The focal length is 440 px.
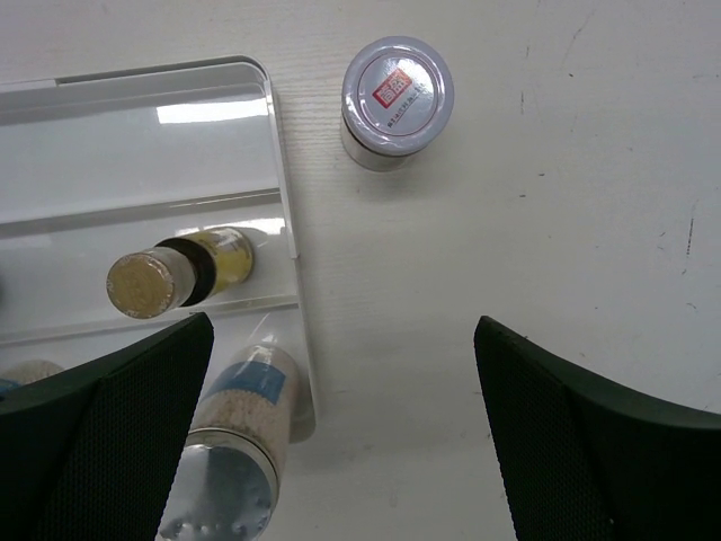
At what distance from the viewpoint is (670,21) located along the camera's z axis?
0.329m

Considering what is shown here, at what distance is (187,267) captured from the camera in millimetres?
201

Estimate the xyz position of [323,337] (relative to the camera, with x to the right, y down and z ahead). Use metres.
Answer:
(-0.029, 0.047, 0.346)

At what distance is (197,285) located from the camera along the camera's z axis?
0.706 ft

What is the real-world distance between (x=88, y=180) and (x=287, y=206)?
0.153 metres

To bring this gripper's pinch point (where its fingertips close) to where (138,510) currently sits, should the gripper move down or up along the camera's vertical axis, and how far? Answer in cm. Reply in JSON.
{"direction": "down", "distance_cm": 3.7}

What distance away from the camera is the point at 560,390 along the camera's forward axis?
0.284 feet

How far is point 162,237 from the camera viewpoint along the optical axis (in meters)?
0.326

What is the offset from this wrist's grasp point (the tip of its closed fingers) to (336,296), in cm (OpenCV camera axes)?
(-1.3, -0.1, 19.4)

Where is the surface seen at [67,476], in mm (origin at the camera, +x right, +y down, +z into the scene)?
(-52, 35, 77)

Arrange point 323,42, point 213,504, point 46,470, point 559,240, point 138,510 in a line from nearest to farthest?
point 46,470 < point 138,510 < point 213,504 < point 323,42 < point 559,240

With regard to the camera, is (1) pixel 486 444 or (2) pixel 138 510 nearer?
(2) pixel 138 510

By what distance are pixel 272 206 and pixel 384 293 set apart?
0.108 metres

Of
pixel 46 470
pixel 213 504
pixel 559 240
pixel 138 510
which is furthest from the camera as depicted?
pixel 559 240

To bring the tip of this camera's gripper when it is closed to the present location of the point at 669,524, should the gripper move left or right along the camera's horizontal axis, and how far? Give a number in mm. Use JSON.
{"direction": "right", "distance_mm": 49}

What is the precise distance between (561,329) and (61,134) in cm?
40.5

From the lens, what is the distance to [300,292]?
0.325 metres

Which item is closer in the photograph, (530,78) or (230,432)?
(230,432)

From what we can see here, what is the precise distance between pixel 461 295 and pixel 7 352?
34.9 cm

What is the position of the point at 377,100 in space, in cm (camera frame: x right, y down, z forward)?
(0.9, -9.5, 23.6)

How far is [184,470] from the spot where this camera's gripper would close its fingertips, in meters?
0.108

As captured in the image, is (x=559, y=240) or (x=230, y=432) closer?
(x=230, y=432)

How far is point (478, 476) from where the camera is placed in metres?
0.367

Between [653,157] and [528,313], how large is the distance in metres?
0.156

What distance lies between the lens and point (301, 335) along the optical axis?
0.342 m

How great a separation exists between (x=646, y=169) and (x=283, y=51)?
29.2cm

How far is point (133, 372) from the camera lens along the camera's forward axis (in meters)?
0.099
